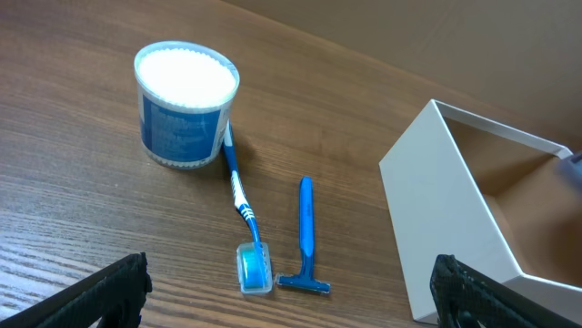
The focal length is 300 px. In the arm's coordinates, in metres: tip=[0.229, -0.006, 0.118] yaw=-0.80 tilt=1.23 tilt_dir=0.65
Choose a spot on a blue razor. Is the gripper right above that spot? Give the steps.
Blue razor: at (302, 281)
Spot straight below the gripper: below the image
Error right in the image ≈ 0.052 m
Error up in the image ≈ 0.050 m
Image right, in the arm's axes = (cos(yaw), sin(yaw)) = (cos(-0.80), sin(-0.80)) = (0.697, -0.717)
Image up, in the arm's axes = (-sin(yaw), cos(yaw)) = (0.717, 0.697)
Move = error right × image right + error up × image up = 0.052 × (0.697, -0.717) + 0.050 × (0.717, 0.697) = (0.072, -0.002) m
New position = tip + move = (0.229, -0.006) + (0.072, -0.002) = (0.301, -0.008) m
Length of the move = √(0.072² + (-0.002)²) = 0.072 m
Lined up (within 0.02 m)? 0.072 ≥ 0.02, so no
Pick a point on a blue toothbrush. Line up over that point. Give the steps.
Blue toothbrush: at (253, 260)
Spot straight below the gripper: below the image
Error right in the image ≈ 0.012 m
Error up in the image ≈ 0.061 m
Image right, in the arm's axes = (cos(yaw), sin(yaw)) = (cos(-0.80), sin(-0.80)) = (0.697, -0.717)
Image up, in the arm's axes = (-sin(yaw), cos(yaw)) = (0.717, 0.697)
Move = error right × image right + error up × image up = 0.012 × (0.697, -0.717) + 0.061 × (0.717, 0.697) = (0.052, 0.034) m
New position = tip + move = (0.229, -0.006) + (0.052, 0.034) = (0.281, 0.028) m
Length of the move = √(0.052² + 0.034²) = 0.062 m
Already lined up (within 0.02 m)? 0.062 ≥ 0.02, so no
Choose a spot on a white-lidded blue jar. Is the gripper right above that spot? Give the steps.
White-lidded blue jar: at (186, 87)
Spot straight below the gripper: below the image
Error right in the image ≈ -0.066 m
Error up in the image ≈ 0.155 m
Image right, in the arm's axes = (cos(yaw), sin(yaw)) = (cos(-0.80), sin(-0.80)) = (0.697, -0.717)
Image up, in the arm's axes = (-sin(yaw), cos(yaw)) = (0.717, 0.697)
Move = error right × image right + error up × image up = -0.066 × (0.697, -0.717) + 0.155 × (0.717, 0.697) = (0.065, 0.155) m
New position = tip + move = (0.229, -0.006) + (0.065, 0.155) = (0.294, 0.149) m
Length of the move = √(0.065² + 0.155²) = 0.168 m
Lined up (within 0.02 m)? 0.168 ≥ 0.02, so no
